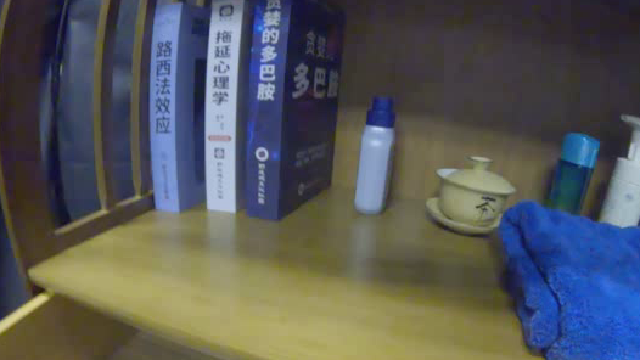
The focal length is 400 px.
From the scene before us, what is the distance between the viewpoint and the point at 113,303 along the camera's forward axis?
22.4 cm

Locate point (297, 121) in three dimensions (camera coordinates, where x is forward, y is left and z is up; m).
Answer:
(0.392, 0.022, 0.068)

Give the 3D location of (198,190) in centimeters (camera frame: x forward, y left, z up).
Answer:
(41.7, 12.9, -0.8)

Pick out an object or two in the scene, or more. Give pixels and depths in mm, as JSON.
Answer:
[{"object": "lidded teacup", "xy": [473, 195], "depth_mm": 365}, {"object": "white pump bottle", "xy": [628, 173], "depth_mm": 330}, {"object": "teal bottle", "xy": [573, 173], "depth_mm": 350}, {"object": "countertop", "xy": [303, 304], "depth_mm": 238}, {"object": "blue cap", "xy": [381, 112], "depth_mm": 407}, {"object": "folded blue towel", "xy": [607, 298], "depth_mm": 177}]

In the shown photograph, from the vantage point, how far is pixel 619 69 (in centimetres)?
37.5

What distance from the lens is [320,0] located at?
1.274 feet

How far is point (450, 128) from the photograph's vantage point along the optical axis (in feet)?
1.549

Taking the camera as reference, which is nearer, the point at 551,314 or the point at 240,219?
the point at 551,314

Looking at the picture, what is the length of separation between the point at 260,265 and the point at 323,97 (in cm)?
23.9

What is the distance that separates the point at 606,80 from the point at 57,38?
82.9 centimetres

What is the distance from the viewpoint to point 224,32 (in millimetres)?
362

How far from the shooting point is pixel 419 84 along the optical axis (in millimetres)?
474

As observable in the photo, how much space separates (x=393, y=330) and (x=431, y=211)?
216 mm

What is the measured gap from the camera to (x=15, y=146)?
0.768 feet

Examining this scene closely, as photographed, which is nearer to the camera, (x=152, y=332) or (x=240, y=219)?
(x=152, y=332)

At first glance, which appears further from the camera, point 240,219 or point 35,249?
point 240,219

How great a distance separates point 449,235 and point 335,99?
22.7cm

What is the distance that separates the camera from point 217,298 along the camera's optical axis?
23.9cm
